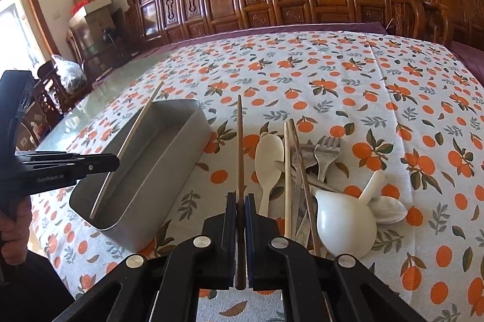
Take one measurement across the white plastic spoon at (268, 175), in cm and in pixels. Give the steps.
True span ~ 2.6 cm
Opposite edges: (256, 174), (280, 176)
Span in the image = sqrt((280 - 256)**2 + (176 - 174)**2) = 24 px
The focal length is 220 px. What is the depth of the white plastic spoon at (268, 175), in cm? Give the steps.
Distance from the camera = focal length * true span / span in the image = 220 * 2.6 / 24 = 23.8 cm
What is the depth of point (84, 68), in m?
1.354
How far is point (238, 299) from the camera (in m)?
0.144
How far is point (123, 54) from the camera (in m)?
1.661
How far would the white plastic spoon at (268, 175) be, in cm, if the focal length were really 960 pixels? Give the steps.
Distance from the camera = focal length * true span / span in the image = 960 * 2.6 / 24 = 104.0 cm
